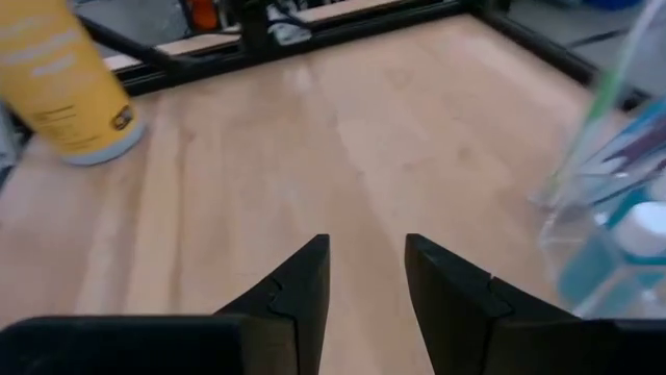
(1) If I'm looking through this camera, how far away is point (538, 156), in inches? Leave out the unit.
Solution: 13.4
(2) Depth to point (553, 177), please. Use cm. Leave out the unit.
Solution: 31.0
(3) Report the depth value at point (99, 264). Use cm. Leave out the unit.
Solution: 31.9
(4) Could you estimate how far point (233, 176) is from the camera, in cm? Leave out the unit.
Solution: 38.0
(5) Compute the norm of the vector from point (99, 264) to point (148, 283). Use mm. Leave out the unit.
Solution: 64
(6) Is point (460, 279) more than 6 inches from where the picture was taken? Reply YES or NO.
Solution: NO
